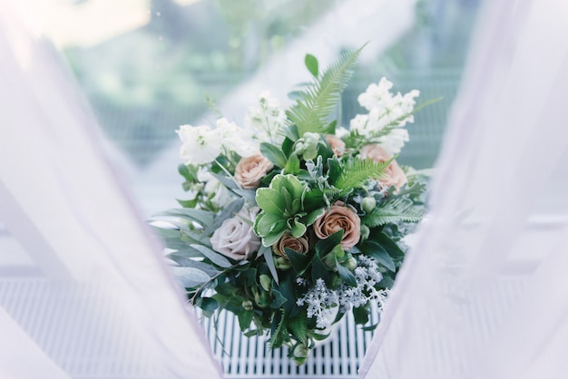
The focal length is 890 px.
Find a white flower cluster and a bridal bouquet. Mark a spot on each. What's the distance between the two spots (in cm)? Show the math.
White flower cluster: pixel (344, 294), depth ~ 104.7 cm
Bridal bouquet: pixel (297, 209), depth ~ 101.5 cm
Offset across the image ~ 11.5 cm
Depth offset = 104.7 - 101.5 = 3.2 cm
Straight-line distance = sqrt(offset across the image**2 + depth offset**2) = sqrt(11.5**2 + 3.2**2) = 11.9 cm
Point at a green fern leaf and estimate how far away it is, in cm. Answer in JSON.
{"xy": [322, 95], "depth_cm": 104.7}
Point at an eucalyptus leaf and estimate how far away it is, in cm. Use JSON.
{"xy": [192, 263], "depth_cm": 106.3}
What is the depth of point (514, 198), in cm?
90.9
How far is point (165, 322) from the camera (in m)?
0.924
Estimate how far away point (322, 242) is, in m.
1.017
